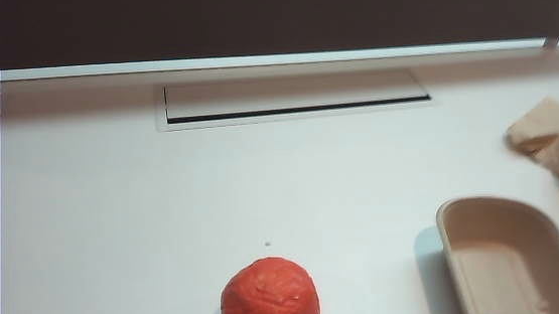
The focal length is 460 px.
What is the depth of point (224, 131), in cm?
57.4
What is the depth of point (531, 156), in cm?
58.2
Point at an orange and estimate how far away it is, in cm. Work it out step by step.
Pixel: (269, 300)
Endpoints: (222, 308), (318, 308)
Apparent span = 318 - 222 = 96 px
True span: about 6.9 cm
Depth = focal length * true span / apparent span = 460 * 6.9 / 96 = 33.1 cm
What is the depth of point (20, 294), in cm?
37.7
